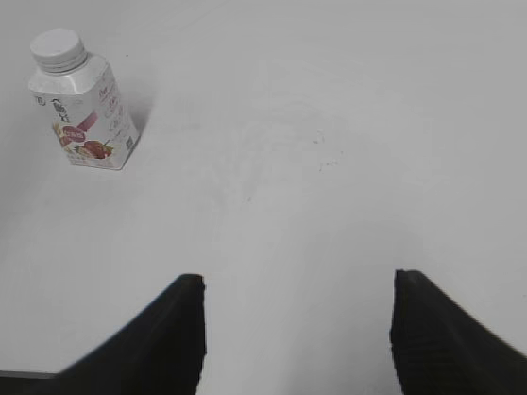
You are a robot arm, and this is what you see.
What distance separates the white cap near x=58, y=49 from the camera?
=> ~37.3cm
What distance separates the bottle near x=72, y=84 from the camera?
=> ~38.6cm
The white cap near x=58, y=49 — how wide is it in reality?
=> ~3.9cm
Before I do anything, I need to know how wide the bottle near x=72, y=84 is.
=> ~6.2cm
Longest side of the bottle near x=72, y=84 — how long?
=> ~12.9cm
